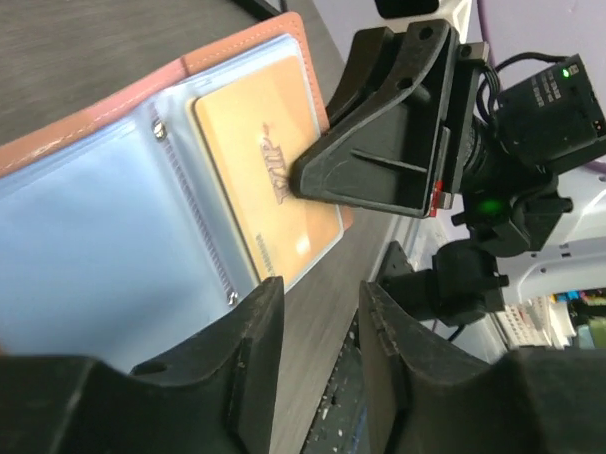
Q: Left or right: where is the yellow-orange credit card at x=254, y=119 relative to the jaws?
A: Left.
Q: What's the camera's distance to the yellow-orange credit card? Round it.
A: Around 15 centimetres.
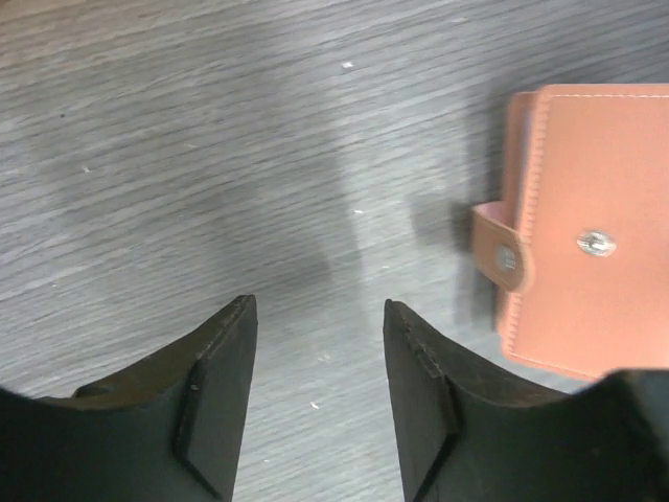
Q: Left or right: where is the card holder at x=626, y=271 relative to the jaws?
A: Right.
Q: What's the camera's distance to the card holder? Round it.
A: Around 15 centimetres.
